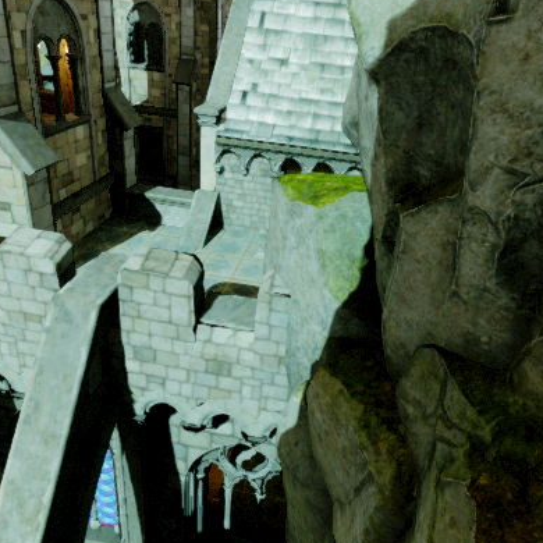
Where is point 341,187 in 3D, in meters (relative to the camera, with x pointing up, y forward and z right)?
(1.31, 6.61, 1.09)

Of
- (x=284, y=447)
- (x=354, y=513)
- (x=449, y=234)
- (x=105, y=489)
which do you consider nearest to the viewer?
(x=449, y=234)

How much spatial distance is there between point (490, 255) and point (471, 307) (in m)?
0.63

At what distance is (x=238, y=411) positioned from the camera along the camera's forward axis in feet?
29.5

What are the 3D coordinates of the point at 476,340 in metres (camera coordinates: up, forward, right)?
(-0.65, 4.37, 2.02)

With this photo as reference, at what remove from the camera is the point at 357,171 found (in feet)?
41.3

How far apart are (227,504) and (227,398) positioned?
5163mm

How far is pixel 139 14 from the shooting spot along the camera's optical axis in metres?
20.4

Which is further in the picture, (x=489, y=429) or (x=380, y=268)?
(x=380, y=268)

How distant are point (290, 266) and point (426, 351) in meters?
2.91

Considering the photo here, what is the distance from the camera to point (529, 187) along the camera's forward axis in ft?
10.7

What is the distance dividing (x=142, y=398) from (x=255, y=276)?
4.16 m

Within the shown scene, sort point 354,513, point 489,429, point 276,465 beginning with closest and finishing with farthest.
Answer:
point 489,429
point 354,513
point 276,465

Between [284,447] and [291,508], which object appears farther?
[291,508]

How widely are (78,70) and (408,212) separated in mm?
10570

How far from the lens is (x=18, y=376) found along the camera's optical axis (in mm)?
9663

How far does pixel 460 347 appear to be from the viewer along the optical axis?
15.0 ft

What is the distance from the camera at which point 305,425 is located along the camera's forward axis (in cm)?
687

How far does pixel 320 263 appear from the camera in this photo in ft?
21.3

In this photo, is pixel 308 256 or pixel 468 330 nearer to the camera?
pixel 468 330

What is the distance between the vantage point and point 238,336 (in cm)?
833

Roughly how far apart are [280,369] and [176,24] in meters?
18.7

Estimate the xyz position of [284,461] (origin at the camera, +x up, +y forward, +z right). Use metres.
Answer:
(-2.83, 7.35, 0.25)
